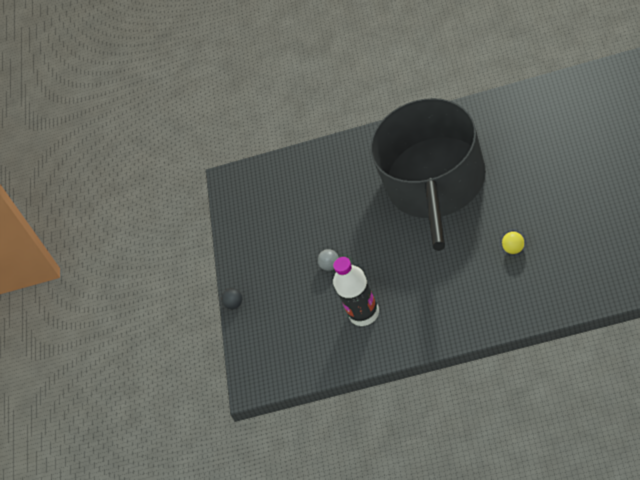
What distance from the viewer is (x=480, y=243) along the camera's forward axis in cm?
280.2

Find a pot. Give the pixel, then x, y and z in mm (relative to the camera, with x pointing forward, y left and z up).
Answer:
(426, 154), at (2955, -206, 165)

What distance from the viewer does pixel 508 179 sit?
9.419ft

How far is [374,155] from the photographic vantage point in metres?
2.864

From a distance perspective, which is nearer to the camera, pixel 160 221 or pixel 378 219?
pixel 378 219

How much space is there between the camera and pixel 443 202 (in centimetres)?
282.9

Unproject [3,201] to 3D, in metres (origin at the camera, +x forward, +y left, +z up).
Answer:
(3.946, 0.817, 0.099)

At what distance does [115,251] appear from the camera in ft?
13.873

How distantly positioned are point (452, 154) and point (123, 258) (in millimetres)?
1512

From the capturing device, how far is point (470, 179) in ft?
9.270

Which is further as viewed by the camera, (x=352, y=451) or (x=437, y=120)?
(x=352, y=451)

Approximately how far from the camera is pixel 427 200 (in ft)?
8.993

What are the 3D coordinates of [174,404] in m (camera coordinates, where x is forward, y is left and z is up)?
(3.875, 0.369, -0.417)

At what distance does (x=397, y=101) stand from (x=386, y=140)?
1368 millimetres

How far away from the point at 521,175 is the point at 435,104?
0.211 metres

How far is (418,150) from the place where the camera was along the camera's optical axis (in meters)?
2.967

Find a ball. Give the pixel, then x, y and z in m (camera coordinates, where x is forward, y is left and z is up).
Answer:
[513,242], at (2.739, -0.347, -0.004)

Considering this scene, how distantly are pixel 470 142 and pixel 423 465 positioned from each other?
0.969 m

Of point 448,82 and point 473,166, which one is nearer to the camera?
point 473,166
